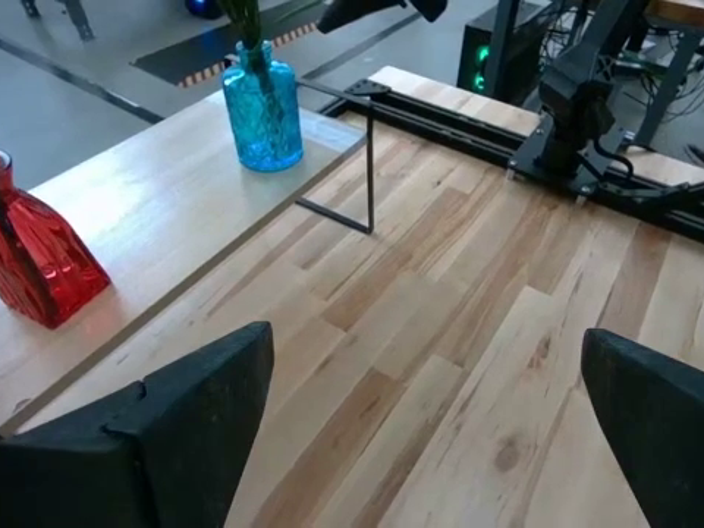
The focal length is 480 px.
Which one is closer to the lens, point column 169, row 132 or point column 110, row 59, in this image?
Point column 169, row 132.

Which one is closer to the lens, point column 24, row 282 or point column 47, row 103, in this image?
Point column 24, row 282.

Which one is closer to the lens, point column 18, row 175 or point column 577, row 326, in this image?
Point column 577, row 326.

